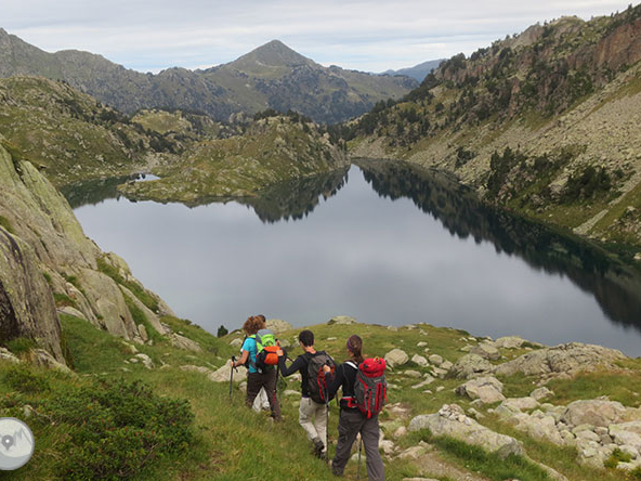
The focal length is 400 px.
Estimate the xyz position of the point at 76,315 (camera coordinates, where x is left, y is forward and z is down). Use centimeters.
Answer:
(1430, 2384, 442)

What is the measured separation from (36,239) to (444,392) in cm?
3041

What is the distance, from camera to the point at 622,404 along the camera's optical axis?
22.7 m

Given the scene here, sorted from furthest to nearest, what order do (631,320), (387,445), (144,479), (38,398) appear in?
(631,320), (387,445), (38,398), (144,479)

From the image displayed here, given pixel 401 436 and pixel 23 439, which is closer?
pixel 23 439

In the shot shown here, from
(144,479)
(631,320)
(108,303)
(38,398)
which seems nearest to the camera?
(144,479)

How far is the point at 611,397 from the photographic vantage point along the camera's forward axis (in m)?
24.6

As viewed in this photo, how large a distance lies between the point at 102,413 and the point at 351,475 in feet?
25.5

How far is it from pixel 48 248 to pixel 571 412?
3451 cm

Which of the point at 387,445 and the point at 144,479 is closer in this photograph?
the point at 144,479

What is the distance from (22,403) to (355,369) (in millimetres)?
8092

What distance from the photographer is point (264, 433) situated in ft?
41.6

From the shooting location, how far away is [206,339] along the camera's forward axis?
37212mm

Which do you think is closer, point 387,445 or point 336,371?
point 336,371

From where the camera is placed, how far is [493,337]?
205 ft

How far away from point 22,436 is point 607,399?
29.5m

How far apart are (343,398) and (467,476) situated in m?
6.12

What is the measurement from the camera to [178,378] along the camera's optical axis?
1916 centimetres

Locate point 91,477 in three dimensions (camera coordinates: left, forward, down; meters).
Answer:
(4.34, 7.71, 4.50)

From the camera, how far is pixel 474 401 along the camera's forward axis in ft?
85.0

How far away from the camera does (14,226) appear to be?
2512 centimetres

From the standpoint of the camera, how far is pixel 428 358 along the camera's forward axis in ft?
131

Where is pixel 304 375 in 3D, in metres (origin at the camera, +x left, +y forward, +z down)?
(0.50, 12.94, 4.36)
